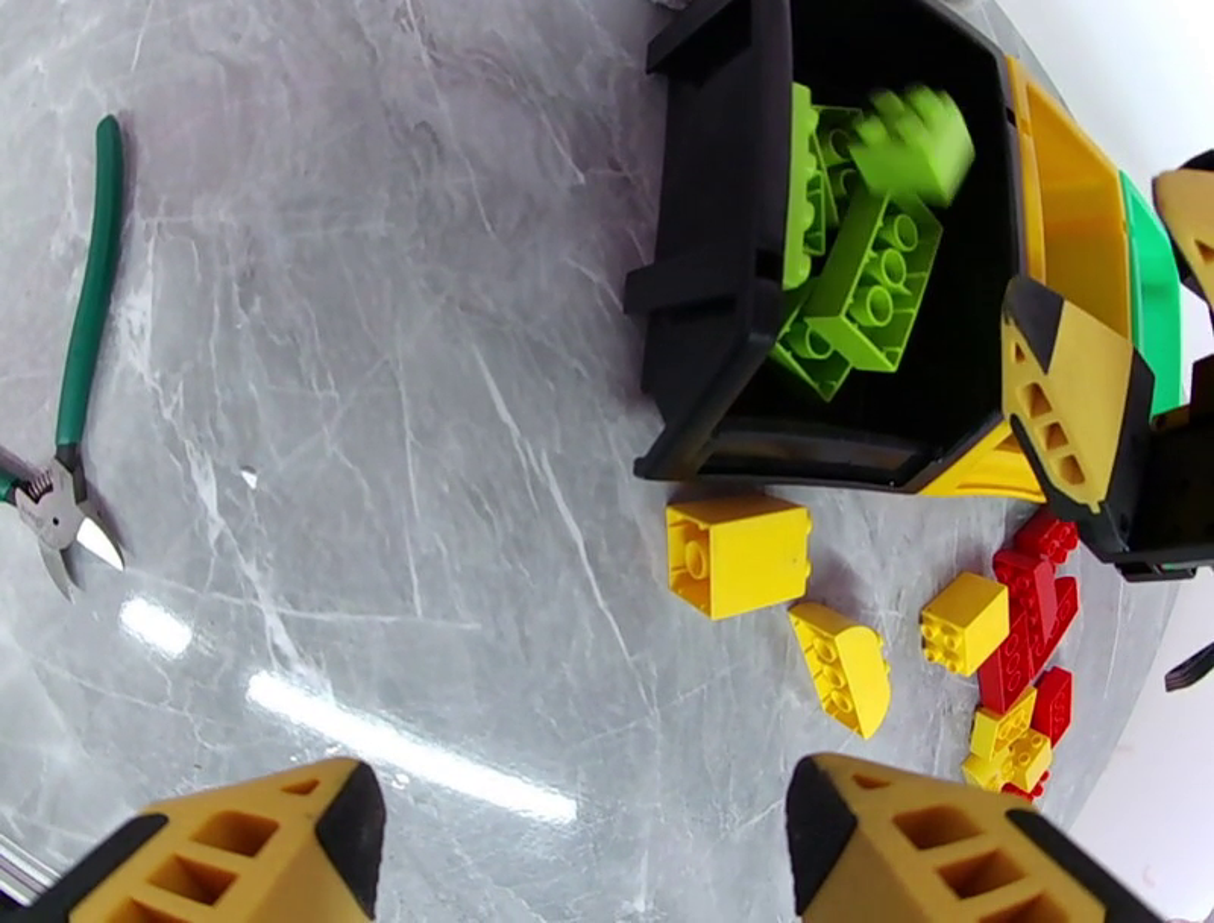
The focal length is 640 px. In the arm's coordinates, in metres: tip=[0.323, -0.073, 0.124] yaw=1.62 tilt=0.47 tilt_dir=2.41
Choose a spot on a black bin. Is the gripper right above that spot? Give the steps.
Black bin: pixel (710, 258)
Where the gripper would land: (467, 575)
Gap right in the picture ≈ 0.051 m
Gap up in the picture ≈ 0.092 m
Picture right, in the arm's axes = (cos(yaw), sin(yaw)) = (cos(1.62), sin(1.62)) = (-0.049, 0.999)
Picture up, in the arm's axes = (-sin(yaw), cos(yaw)) = (-0.999, -0.049)
Move = gap right × picture right + gap up × picture up = 0.051 × (-0.049, 0.999) + 0.092 × (-0.999, -0.049) = (-0.094, 0.046) m
New position = tip + move = (0.323, -0.073) + (-0.094, 0.046) = (0.229, -0.027) m
Distance to move = √((-0.094)² + 0.046²) = 0.105 m
Lined up (within 0.02 m)? 0.105 ≥ 0.02, so no
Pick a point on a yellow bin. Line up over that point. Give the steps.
Yellow bin: pixel (1070, 167)
Where the gripper would land: (467, 575)
Gap right in the picture ≈ 0.273 m
Gap up in the picture ≈ 0.183 m
Picture right, in the arm's axes = (cos(yaw), sin(yaw)) = (cos(1.62), sin(1.62)) = (-0.049, 0.999)
Picture up, in the arm's axes = (-sin(yaw), cos(yaw)) = (-0.999, -0.049)
Move = gap right × picture right + gap up × picture up = 0.273 × (-0.049, 0.999) + 0.183 × (-0.999, -0.049) = (-0.196, 0.264) m
New position = tip + move = (0.323, -0.073) + (-0.196, 0.264) = (0.127, 0.191) m
Distance to move = √((-0.196)² + 0.264²) = 0.329 m
Lined up already (within 0.02 m)? 0.329 ≥ 0.02, so no
